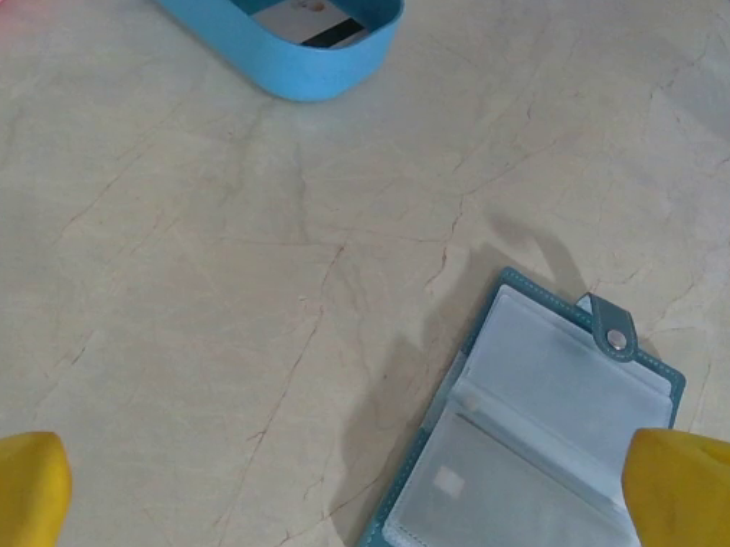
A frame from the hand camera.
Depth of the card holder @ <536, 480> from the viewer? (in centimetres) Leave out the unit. 23.6
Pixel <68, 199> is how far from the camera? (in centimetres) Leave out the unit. 25.4
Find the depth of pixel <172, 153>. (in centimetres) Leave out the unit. 28.1
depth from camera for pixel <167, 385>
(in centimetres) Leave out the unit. 22.6
